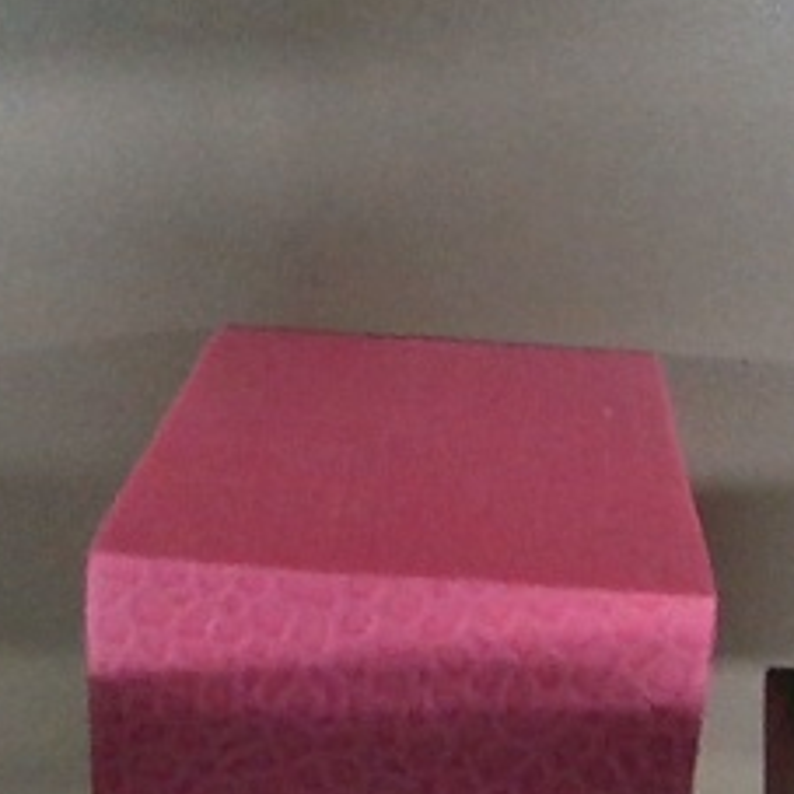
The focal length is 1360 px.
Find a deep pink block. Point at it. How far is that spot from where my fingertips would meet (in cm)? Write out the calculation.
Where the fingertips would meet: pixel (370, 694), depth ≈ 16.4 cm
Deep pink block: pixel (400, 589), depth ≈ 12.5 cm
Ahead = object depth − fingertip depth = 12.5 − 16.4 = -3.9 cm
Right of the fingertips ≈ 0.5 cm
Down from the fingertips ≈ -2.4 cm
Distance = √(ahead² + right² + down²) = √((-3.9)² + 0.5² + (-2.4)²) = 4.6 cm
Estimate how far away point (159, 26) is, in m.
0.171
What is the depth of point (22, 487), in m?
0.189
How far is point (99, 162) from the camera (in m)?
0.176
